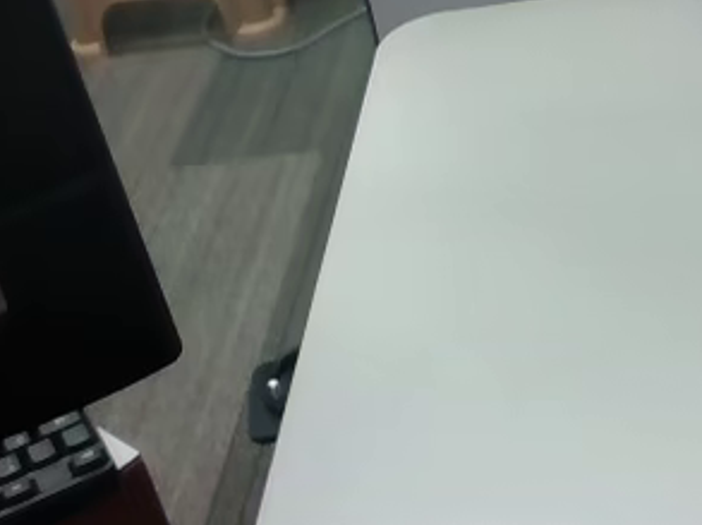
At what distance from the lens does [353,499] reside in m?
0.423

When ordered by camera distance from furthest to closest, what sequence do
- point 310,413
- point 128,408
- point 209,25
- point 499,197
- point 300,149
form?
point 209,25
point 300,149
point 128,408
point 499,197
point 310,413

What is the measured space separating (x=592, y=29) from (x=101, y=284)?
0.238 meters

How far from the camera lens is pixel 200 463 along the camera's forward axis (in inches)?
59.89

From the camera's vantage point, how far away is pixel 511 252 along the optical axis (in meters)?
0.503

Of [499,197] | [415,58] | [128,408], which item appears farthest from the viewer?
[128,408]

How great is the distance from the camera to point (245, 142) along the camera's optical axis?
2.035m

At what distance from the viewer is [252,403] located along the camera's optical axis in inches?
60.97

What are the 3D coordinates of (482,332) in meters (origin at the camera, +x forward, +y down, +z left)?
(0.471, 0.023, -0.043)

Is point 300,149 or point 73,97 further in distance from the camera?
point 300,149

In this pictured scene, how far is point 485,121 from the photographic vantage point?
57.7 cm

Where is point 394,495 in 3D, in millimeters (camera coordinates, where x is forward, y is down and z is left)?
(420, 68, -12)

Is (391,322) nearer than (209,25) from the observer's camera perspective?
Yes

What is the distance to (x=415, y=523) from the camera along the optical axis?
0.409 meters

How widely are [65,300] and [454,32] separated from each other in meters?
0.206

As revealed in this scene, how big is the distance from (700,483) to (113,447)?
440 mm

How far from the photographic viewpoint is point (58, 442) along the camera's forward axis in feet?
2.497

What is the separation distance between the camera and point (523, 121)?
0.571m

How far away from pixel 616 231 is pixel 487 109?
0.108 meters

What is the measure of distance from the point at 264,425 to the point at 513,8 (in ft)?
3.066

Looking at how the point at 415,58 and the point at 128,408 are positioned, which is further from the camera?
the point at 128,408

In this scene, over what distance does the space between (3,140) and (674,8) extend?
283 millimetres

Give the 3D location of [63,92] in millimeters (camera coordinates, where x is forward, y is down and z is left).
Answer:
(569, -65, 110)
